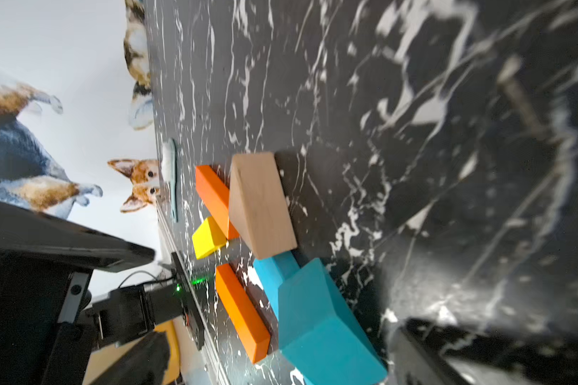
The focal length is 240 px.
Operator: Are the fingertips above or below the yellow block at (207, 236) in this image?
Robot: Below
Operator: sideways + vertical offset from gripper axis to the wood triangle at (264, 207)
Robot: 1.1 cm to the left; 2.5 cm up
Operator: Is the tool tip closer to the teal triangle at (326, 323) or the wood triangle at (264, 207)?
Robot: The teal triangle
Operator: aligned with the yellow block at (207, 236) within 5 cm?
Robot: No
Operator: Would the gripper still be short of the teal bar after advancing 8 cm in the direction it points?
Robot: No
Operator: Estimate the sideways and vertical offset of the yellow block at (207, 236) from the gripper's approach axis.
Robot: 8.0 cm to the left; 5.3 cm down
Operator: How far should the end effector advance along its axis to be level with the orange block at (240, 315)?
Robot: Approx. 8.4 cm
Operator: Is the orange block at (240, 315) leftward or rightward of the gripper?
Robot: Left
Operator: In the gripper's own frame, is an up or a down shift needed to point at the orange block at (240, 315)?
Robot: Down
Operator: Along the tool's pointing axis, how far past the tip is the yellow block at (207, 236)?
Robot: Approx. 15.0 cm
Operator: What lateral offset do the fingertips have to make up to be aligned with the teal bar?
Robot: 0.7 cm to the left
